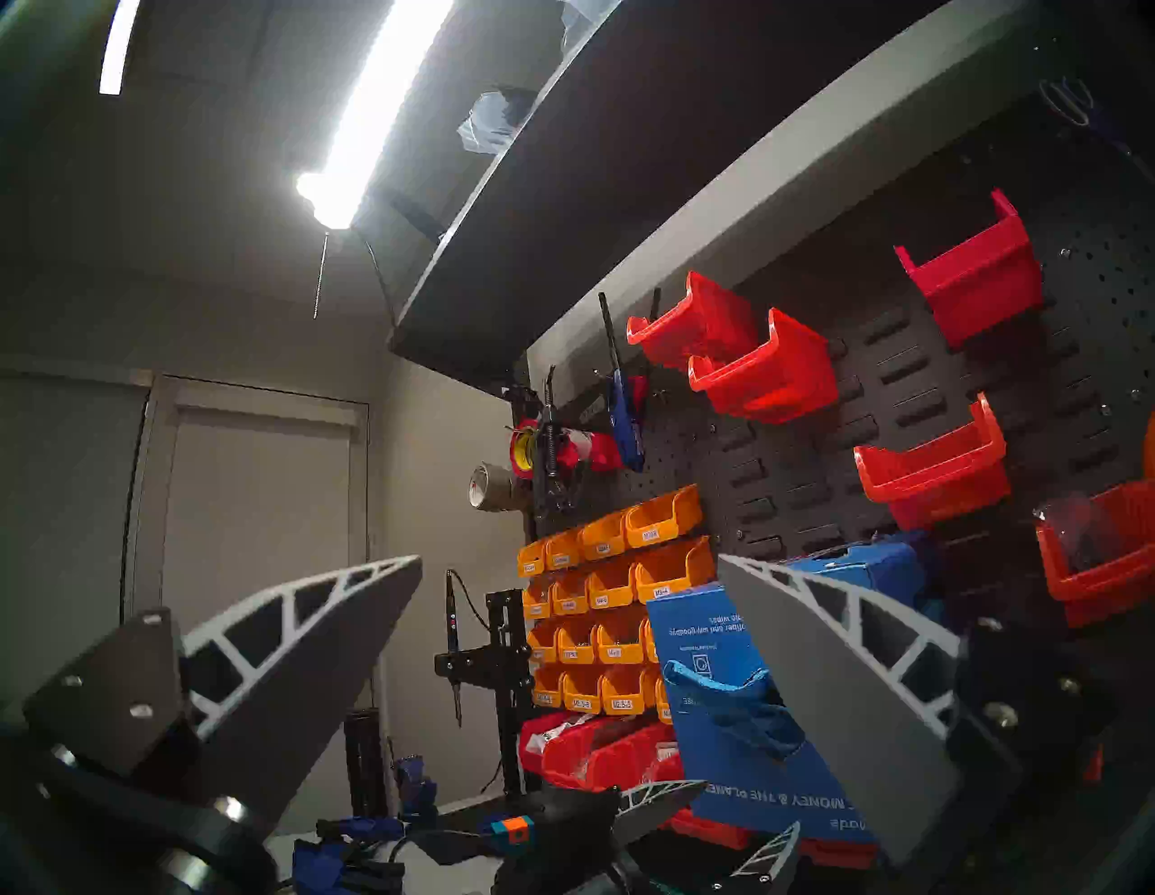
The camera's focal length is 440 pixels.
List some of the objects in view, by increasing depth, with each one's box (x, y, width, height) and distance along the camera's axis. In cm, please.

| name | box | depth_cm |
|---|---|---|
| red plastic bin | [854, 392, 156, 139] | 26.1 |
| blue cloth | [663, 660, 142, 101] | 26.6 |
| blue cardboard box | [647, 583, 226, 259] | 32.0 |
| red plastic bin | [688, 309, 150, 114] | 40.0 |
| red plastic bin | [626, 271, 133, 100] | 49.6 |
| fluorescent ceiling light | [297, 0, 156, 230] | 50.2 |
| clear plastic bag | [457, 87, 79, 68] | 54.0 |
| blue-handled tool | [599, 292, 46, 179] | 60.6 |
| orange plastic bin | [631, 536, 85, 68] | 61.8 |
| orange plastic bin | [625, 484, 77, 64] | 64.0 |
| orange plastic bin | [593, 604, 54, 61] | 65.4 |
| orange plastic bin | [585, 557, 51, 53] | 68.3 |
| orange plastic bin | [579, 510, 48, 52] | 69.2 |
| orange plastic bin | [555, 616, 42, 49] | 72.1 |
| orange plastic bin | [549, 572, 40, 44] | 73.8 |

